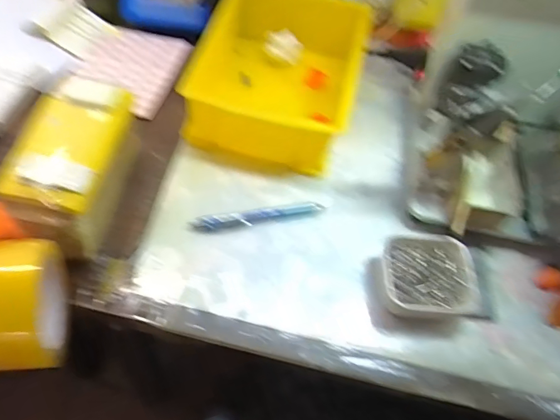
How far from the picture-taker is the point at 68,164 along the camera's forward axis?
0.368 meters

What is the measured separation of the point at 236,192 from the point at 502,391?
0.312 metres

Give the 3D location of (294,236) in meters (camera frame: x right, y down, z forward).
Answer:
(0.013, 0.029, 0.474)

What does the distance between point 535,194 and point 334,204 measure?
19.6 cm

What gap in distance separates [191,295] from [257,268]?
0.072m

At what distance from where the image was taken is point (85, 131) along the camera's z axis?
1.304 ft

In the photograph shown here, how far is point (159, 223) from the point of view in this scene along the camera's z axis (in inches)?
17.96

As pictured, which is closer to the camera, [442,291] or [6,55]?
[442,291]

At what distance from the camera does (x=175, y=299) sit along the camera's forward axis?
41.4 cm

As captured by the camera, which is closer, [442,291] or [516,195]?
[442,291]

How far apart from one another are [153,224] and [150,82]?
0.717ft

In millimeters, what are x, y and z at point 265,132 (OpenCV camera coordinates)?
(-19, -81, 491)

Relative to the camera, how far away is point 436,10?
58.0cm

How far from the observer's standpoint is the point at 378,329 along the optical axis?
0.434 metres

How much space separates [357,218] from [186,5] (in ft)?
1.220

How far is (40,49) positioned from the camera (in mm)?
582

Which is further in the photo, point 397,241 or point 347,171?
point 347,171

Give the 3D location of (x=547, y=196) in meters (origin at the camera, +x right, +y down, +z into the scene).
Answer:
(0.255, -0.008, 0.490)

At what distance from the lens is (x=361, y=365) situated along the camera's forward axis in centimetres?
40.2

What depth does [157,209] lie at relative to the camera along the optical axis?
464 mm

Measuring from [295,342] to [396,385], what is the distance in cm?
9.3

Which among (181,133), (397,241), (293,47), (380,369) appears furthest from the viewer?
(293,47)

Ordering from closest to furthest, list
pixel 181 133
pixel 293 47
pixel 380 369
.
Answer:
pixel 380 369 → pixel 181 133 → pixel 293 47
